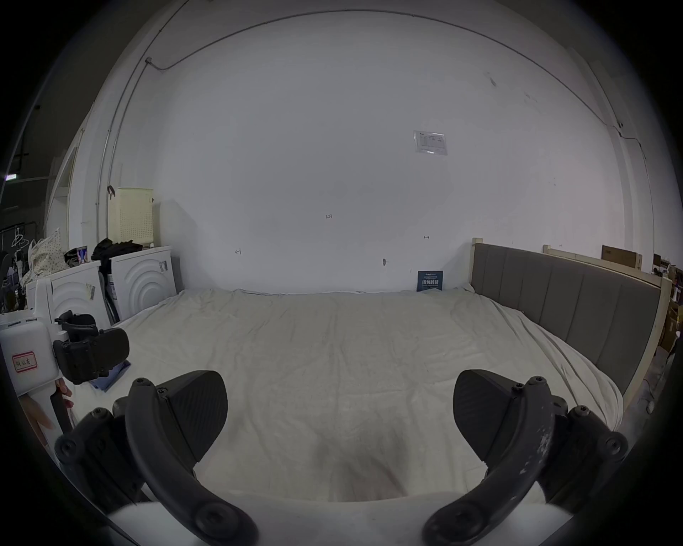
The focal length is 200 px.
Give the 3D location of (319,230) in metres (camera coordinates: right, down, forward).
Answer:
(-0.136, -0.265, 1.217)

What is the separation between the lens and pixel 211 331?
665 millimetres

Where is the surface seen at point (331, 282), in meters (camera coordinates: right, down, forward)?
(-0.064, 0.056, 1.274)

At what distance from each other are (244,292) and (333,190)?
84.6 centimetres

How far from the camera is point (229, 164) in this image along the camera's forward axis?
1.148 metres

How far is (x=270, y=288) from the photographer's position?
1.305 metres

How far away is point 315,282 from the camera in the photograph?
1280 mm

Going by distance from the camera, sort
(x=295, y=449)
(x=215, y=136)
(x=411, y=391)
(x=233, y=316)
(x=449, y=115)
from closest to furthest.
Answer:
1. (x=295, y=449)
2. (x=411, y=391)
3. (x=233, y=316)
4. (x=449, y=115)
5. (x=215, y=136)

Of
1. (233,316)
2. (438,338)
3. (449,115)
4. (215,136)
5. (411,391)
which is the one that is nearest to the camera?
(411,391)

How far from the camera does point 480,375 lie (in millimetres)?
66

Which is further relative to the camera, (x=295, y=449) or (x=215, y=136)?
(x=215, y=136)

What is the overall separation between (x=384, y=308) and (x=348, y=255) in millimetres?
447

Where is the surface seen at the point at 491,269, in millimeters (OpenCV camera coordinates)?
(804, -19, 898)

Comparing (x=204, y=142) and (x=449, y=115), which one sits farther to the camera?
(x=204, y=142)

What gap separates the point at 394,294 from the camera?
3.753 feet

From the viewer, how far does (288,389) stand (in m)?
0.427

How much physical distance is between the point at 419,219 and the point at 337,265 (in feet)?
1.948

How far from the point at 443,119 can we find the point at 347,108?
65.8 cm

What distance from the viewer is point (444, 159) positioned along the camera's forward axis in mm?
1075

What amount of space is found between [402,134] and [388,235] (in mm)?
688

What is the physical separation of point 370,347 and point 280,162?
3.913 ft

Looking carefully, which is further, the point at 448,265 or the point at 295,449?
the point at 448,265

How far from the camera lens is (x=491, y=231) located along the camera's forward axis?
114.1cm
